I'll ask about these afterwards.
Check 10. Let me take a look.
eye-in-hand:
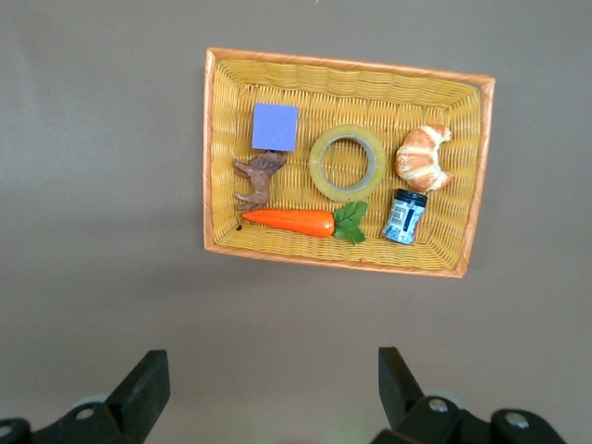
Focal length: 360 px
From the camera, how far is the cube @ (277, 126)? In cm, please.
Roughly 49.1 centimeters

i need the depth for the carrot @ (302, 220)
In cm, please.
Roughly 55.3 centimeters

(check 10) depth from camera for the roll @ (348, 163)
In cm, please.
Roughly 56.3 centimeters

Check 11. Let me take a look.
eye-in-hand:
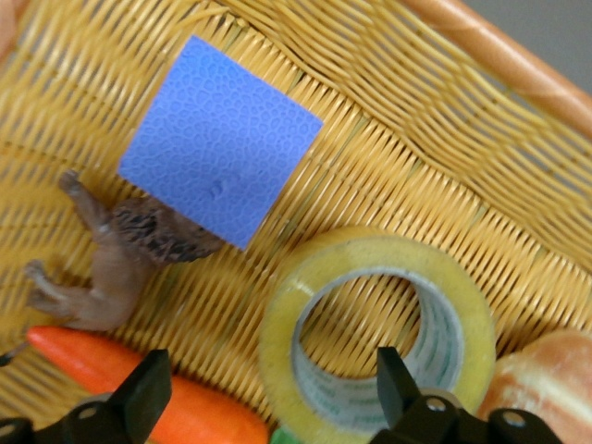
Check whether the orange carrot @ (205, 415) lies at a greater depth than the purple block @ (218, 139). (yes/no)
Yes

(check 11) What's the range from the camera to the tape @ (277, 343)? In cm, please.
Roughly 16.3 centimeters

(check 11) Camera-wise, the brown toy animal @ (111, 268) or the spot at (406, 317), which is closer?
The brown toy animal @ (111, 268)

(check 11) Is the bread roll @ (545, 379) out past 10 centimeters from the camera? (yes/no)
Yes

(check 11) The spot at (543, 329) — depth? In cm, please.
Roughly 21.1 centimeters

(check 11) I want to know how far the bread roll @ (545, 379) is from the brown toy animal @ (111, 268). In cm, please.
Roughly 22.5 centimeters

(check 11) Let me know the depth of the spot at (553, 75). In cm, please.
Roughly 13.7 centimeters

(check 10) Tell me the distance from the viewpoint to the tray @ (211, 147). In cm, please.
Roughly 50.1 centimeters

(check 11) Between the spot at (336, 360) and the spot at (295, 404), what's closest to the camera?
The spot at (295, 404)

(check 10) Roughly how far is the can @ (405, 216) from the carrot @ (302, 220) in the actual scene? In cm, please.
Roughly 15.5 centimeters

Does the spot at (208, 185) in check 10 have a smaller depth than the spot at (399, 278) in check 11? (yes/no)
No

